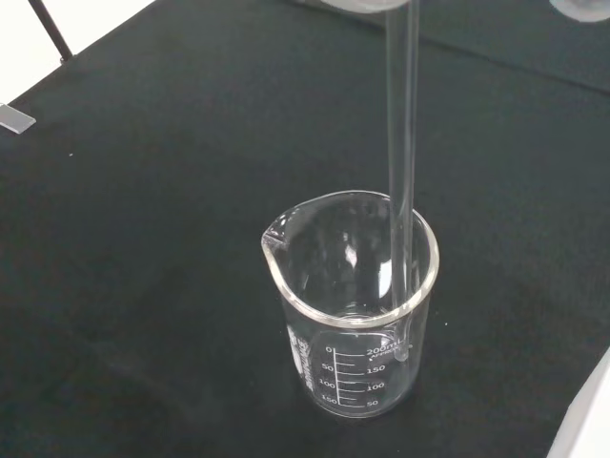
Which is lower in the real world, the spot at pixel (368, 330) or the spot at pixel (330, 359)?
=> The spot at pixel (330, 359)
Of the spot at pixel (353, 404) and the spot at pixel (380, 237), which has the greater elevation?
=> The spot at pixel (380, 237)
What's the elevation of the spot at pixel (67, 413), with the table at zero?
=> Roughly 0.0 centimetres
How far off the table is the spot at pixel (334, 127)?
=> Roughly 0.0 centimetres
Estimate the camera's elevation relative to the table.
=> Roughly 28.1 centimetres
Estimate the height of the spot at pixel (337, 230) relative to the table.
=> Roughly 7.9 centimetres
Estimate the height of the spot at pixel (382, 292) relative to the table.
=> Roughly 4.8 centimetres
